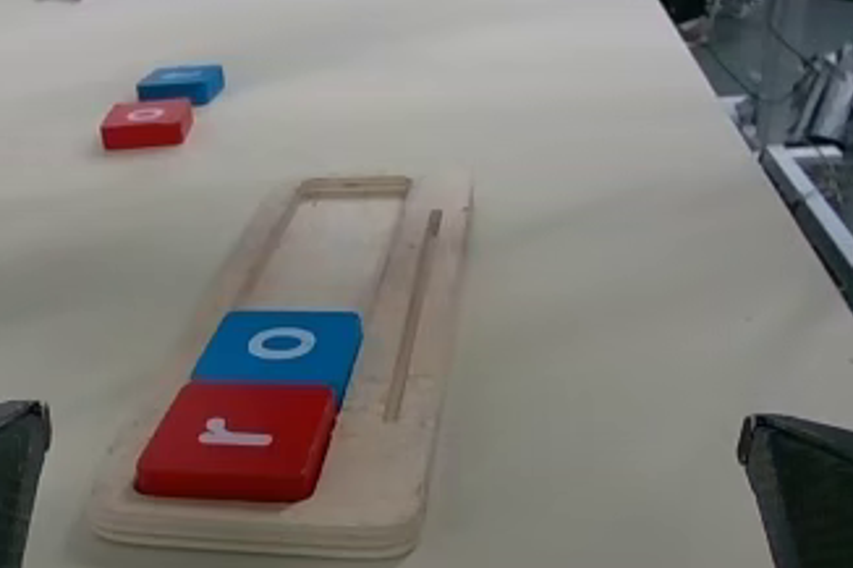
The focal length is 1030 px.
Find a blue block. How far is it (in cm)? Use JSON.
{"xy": [181, 79], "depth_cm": 45.9}
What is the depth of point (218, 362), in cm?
23.4
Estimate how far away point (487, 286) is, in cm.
27.4
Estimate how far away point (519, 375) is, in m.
0.233
